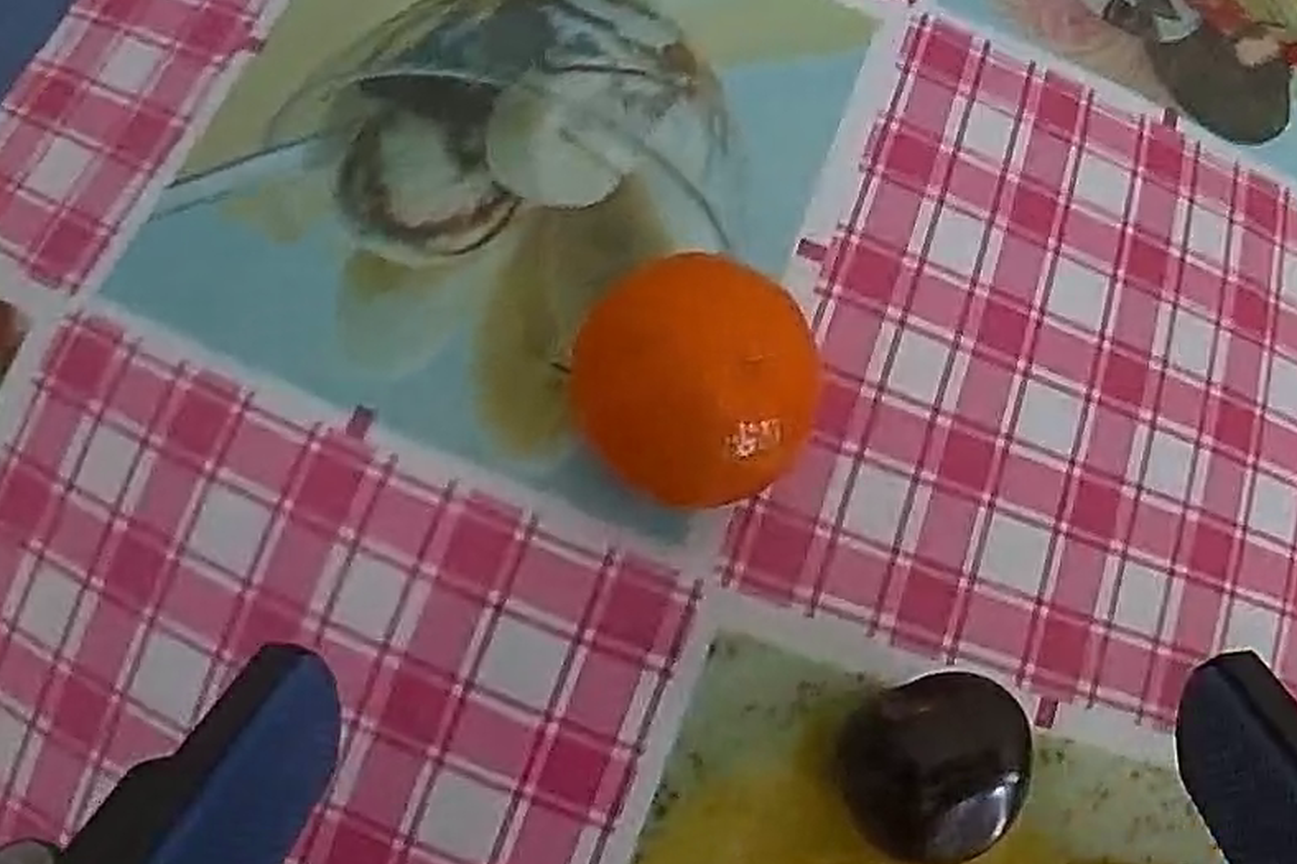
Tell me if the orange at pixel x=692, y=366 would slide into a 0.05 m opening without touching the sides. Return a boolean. true
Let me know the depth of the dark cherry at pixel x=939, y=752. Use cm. 13.4
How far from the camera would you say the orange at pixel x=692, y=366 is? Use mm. 141
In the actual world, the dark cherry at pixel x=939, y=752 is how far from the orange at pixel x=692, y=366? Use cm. 6.5
